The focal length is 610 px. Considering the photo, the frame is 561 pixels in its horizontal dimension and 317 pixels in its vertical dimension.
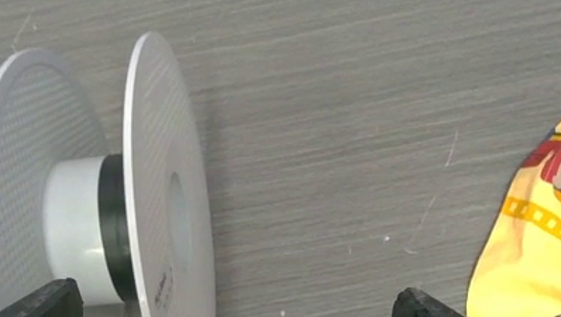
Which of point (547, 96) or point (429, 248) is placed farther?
point (547, 96)

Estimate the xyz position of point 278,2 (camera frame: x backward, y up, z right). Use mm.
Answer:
(-500, 123, -3)

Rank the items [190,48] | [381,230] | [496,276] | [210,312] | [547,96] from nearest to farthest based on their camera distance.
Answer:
[210,312]
[496,276]
[381,230]
[547,96]
[190,48]

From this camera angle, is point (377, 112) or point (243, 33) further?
point (243, 33)

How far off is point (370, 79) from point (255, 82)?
0.085 m

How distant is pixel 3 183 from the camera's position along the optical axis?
25.2cm

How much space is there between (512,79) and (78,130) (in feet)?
1.018

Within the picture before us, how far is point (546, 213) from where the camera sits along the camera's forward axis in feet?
1.304

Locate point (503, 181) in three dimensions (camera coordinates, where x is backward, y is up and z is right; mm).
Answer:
(-431, -16, 154)

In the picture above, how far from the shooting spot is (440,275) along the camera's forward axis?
0.408 metres

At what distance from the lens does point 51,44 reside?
0.500 meters

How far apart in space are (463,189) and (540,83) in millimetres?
100

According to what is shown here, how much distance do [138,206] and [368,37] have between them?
0.295 metres

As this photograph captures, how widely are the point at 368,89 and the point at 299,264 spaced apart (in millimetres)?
142

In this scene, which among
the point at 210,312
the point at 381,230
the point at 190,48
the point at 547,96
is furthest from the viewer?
the point at 190,48

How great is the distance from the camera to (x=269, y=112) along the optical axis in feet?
1.520

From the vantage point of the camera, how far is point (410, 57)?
47.4 cm

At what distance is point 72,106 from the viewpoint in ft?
1.065

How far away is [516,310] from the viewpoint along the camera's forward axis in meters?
0.388

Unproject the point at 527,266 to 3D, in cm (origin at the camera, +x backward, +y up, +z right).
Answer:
(-38.8, -6.9, 15.6)

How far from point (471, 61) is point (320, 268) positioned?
0.631ft

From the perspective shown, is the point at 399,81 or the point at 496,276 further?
the point at 399,81

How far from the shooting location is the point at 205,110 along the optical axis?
46.7 cm
